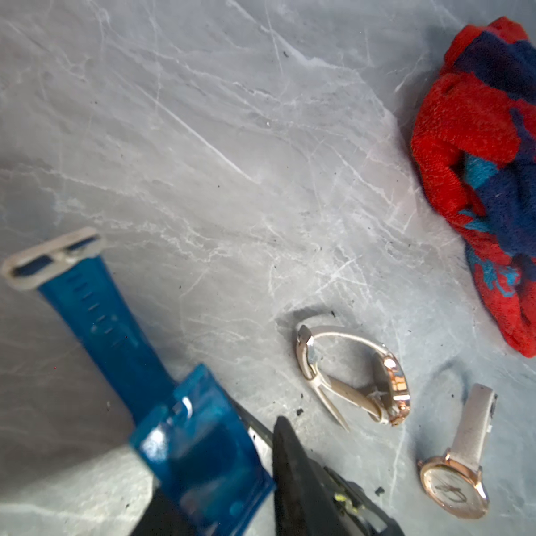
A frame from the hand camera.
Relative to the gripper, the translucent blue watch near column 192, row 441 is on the left.
